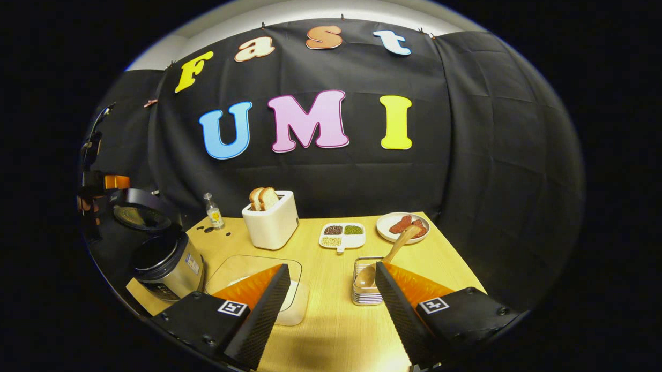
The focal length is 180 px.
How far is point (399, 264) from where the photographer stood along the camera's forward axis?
425 mm

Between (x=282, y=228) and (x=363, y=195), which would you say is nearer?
(x=282, y=228)

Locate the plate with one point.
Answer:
(386, 228)

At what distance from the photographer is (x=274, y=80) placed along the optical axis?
65.9 cm

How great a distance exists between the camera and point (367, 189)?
0.847m

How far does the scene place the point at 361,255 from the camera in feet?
1.606

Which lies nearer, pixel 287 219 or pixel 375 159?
pixel 287 219

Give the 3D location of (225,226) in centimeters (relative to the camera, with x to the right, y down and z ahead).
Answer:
(-51.8, 22.3, 70.6)

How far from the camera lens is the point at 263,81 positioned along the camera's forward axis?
2.155 feet

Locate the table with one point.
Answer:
(330, 336)

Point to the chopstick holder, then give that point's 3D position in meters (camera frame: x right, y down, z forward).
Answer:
(364, 293), at (0.069, 0.249, 0.282)

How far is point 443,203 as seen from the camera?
2.990 ft

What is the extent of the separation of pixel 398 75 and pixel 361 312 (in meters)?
1.143

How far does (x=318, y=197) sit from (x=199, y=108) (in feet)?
2.948

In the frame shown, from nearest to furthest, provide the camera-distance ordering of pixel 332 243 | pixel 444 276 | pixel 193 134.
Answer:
pixel 444 276
pixel 332 243
pixel 193 134

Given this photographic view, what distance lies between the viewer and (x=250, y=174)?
78.3cm

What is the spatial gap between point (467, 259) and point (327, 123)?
121.8cm

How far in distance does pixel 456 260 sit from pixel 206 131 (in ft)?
4.082

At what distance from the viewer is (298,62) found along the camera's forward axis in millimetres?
628

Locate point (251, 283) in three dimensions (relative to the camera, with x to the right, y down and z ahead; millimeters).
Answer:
(-58, 80, 96)
